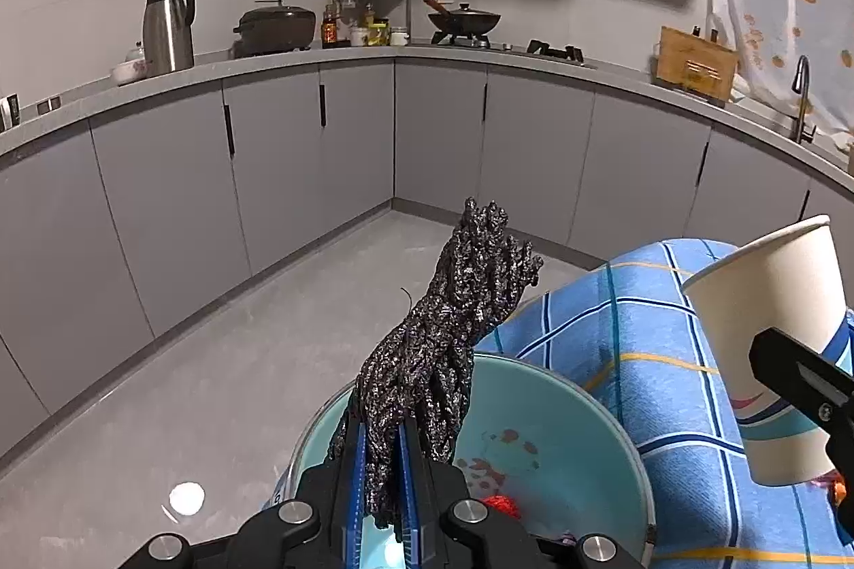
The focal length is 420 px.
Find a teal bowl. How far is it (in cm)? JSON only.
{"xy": [539, 441], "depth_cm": 30.9}
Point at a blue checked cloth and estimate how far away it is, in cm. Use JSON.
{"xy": [659, 383], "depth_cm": 24.9}
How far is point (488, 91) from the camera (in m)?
1.33
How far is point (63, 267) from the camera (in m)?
0.77
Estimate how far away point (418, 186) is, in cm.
176.1
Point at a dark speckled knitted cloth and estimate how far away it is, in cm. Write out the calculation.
Pixel: (418, 370)
Edges: (383, 339), (470, 381)
Size in pixels = sqrt((470 - 383)^2 + (381 - 339)^2) = 97 px
Physical size: about 3.1 cm
Distance from the camera = focal length * physical size / size in pixels = 420 * 3.1 / 97 = 13.4 cm
